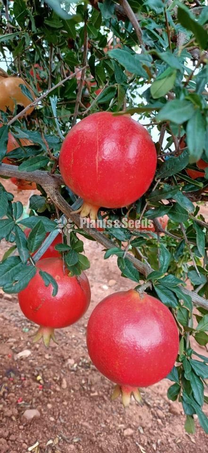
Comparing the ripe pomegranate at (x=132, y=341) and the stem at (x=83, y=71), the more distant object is the stem.
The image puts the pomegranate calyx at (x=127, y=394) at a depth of 47.3 centimetres.
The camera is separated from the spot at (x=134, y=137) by 37.4 centimetres.
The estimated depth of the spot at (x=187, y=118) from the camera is 27.8 centimetres.
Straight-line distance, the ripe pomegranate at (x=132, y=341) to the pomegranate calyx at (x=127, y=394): 8.6 centimetres.
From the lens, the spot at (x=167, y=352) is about 42.7 centimetres away.
